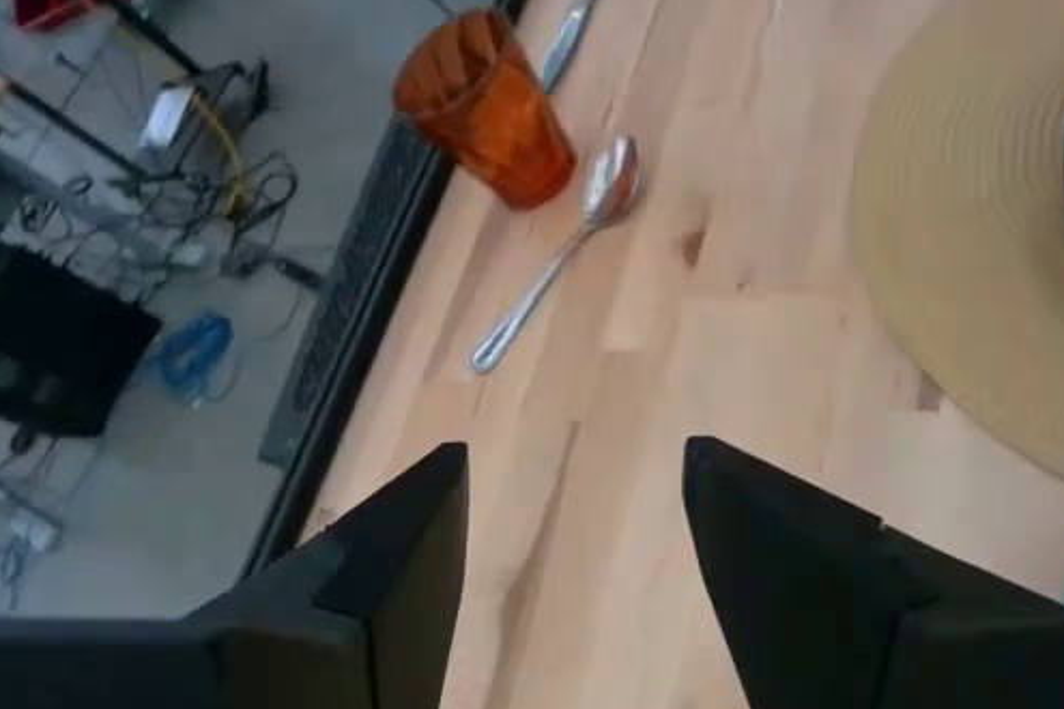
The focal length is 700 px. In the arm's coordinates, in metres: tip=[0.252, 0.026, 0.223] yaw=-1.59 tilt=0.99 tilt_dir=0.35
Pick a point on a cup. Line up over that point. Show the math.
Cup: at (473, 104)
Spot straight below the gripper: (813, 658)
Gap right in the picture ≈ -0.118 m
Gap up in the picture ≈ 0.310 m
Picture right, in the arm's axes = (cos(yaw), sin(yaw)) = (cos(-1.59), sin(-1.59)) = (-0.019, -1.000)
Picture up, in the arm's axes = (-sin(yaw), cos(yaw)) = (1.000, -0.019)
Move = gap right * picture right + gap up * picture up = -0.118 * (-0.019, -1.000) + 0.310 * (1.000, -0.019) = (0.312, 0.112) m
Target = tip + move = (0.252, 0.026) + (0.312, 0.112) = (0.564, 0.138) m
Length of the move = sqrt(0.312^2 + 0.112^2) = 0.331 m
Lined up to begin with (within 0.02 m)? 0.331 >= 0.02, so no
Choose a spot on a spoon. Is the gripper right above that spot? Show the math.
Spoon: at (611, 185)
Spot straight below the gripper: (813, 658)
Gap right in the picture ≈ -0.061 m
Gap up in the picture ≈ 0.282 m
Picture right, in the arm's axes = (cos(yaw), sin(yaw)) = (cos(-1.59), sin(-1.59)) = (-0.019, -1.000)
Picture up, in the arm's axes = (-sin(yaw), cos(yaw)) = (1.000, -0.019)
Move = gap right * picture right + gap up * picture up = -0.061 * (-0.019, -1.000) + 0.282 * (1.000, -0.019) = (0.283, 0.056) m
Target = tip + move = (0.252, 0.026) + (0.283, 0.056) = (0.535, 0.082) m
Length of the move = sqrt(0.283^2 + 0.056^2) = 0.288 m
Lined up (within 0.02 m)? 0.288 >= 0.02, so no
